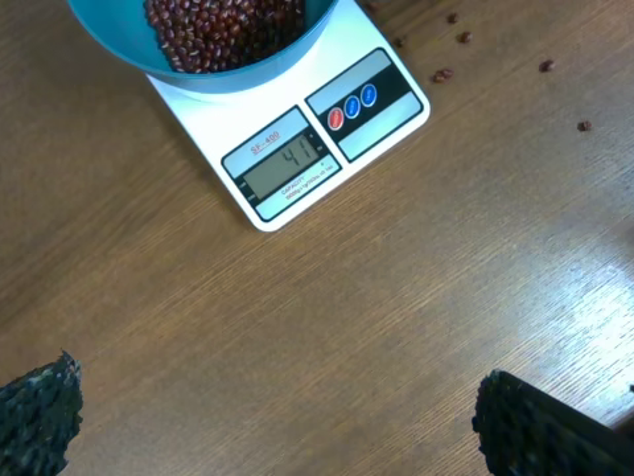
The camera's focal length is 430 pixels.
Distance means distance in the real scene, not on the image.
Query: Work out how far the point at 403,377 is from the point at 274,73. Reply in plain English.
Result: My estimate is 0.223 m.
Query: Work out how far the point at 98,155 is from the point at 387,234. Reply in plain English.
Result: My estimate is 0.227 m.
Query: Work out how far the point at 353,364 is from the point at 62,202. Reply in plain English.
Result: My estimate is 0.248 m.
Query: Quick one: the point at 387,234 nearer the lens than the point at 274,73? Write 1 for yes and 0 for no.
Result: 0
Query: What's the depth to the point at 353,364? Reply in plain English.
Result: I'd estimate 0.309 m.
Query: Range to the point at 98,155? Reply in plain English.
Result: It's 0.316 m away.
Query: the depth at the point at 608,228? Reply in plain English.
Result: Somewhere near 0.325 m.
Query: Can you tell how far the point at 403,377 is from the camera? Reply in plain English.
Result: Its depth is about 0.310 m.
